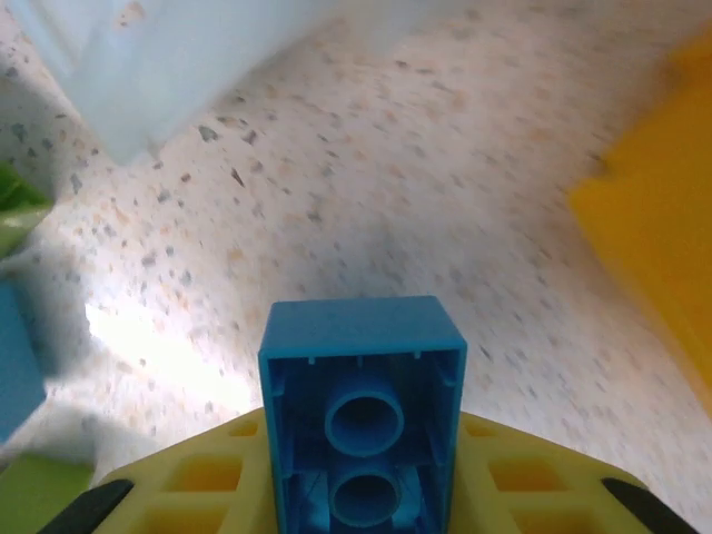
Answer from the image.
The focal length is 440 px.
Operator: How much distance separates the camera from the small blue brick located at (x=362, y=378) (metres)?
Robot: 0.071
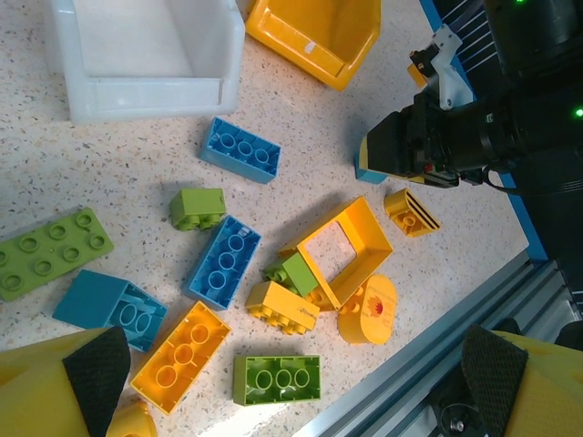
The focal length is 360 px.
Operator: How much distance separates the camera from the orange brick located at (x=180, y=357) (metres)?
Robot: 0.227
